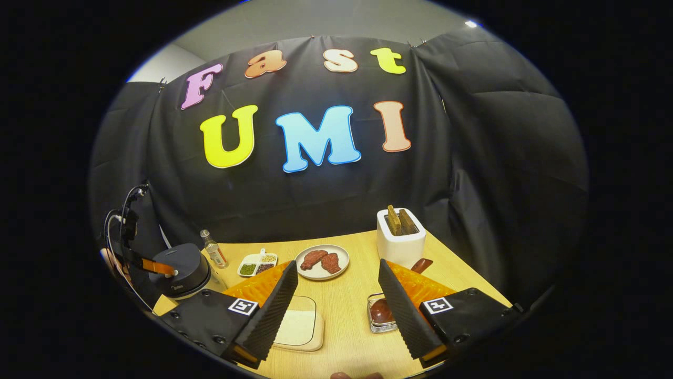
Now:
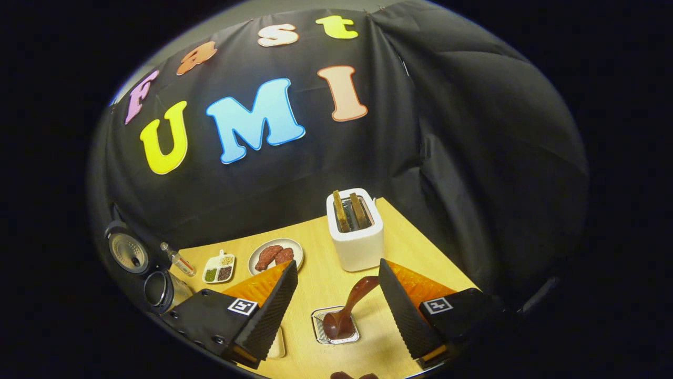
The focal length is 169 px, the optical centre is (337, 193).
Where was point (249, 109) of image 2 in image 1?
[316, 128]
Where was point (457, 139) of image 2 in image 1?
[482, 172]
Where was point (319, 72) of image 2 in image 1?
[375, 105]
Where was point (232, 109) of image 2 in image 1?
[301, 124]
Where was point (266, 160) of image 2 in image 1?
[324, 175]
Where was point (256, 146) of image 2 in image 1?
[318, 162]
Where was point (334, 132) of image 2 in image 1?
[382, 159]
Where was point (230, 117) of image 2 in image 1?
[298, 131]
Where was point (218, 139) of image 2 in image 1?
[284, 148]
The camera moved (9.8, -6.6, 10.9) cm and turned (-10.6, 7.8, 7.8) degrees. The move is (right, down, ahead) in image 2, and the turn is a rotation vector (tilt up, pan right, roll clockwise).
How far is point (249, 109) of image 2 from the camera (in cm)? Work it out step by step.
Match in image 1: (316, 128)
Lens distortion: too large to triangulate
Depth by eye ≈ 51.3 cm
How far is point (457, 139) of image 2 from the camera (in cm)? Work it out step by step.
Match in image 1: (482, 172)
Lens distortion: too large to triangulate
Depth by eye ≈ 59.4 cm
